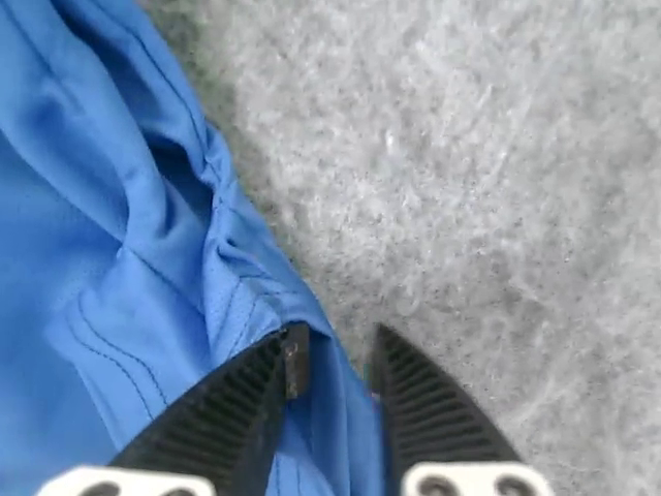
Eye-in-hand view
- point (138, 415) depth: 5.0 in
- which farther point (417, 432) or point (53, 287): point (53, 287)
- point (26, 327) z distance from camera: 4.9 in
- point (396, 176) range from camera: 5.3 in
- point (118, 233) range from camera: 4.8 in
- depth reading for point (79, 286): 5.0 in
